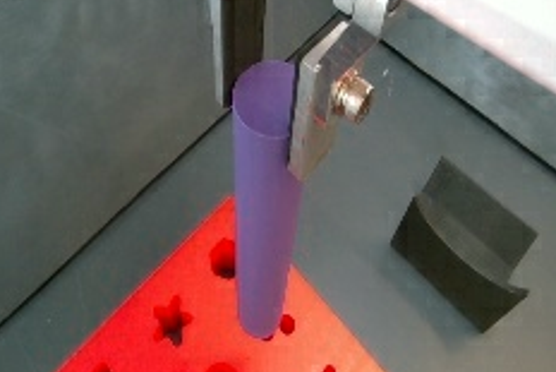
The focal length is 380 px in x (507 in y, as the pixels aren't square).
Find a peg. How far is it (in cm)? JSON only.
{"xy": [267, 193], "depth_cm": 16.4}
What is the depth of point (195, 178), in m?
0.48
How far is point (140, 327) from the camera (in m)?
0.34
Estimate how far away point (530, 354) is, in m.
0.39
